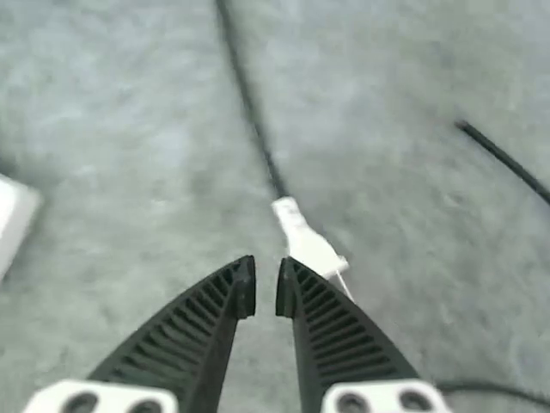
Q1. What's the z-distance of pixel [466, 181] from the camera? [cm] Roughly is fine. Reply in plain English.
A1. Maybe 19 centimetres.

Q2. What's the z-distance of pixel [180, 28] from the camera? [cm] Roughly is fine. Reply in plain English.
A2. Maybe 18 centimetres.

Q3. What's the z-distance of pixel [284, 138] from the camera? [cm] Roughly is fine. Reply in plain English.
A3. Maybe 18 centimetres.

